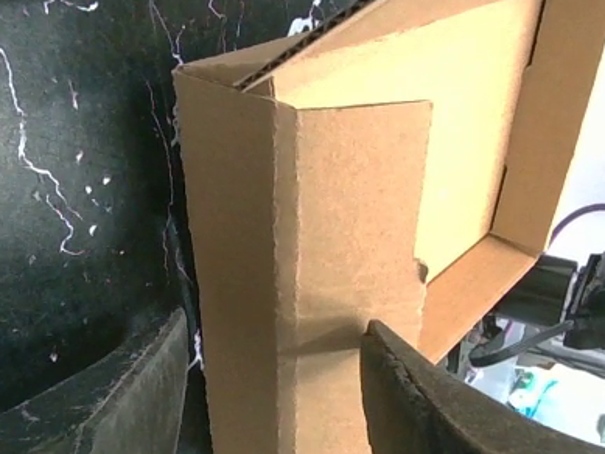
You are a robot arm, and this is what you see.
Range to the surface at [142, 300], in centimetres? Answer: Its depth is about 15.3 cm.
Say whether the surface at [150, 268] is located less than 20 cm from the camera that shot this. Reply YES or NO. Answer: YES
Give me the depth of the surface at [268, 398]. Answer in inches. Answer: 6.0 in or so.
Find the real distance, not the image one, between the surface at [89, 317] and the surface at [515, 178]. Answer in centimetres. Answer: roughly 23.0 cm
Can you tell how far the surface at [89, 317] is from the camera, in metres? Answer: It's about 0.138 m away.
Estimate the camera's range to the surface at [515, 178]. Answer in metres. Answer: The surface at [515, 178] sits about 0.303 m away.
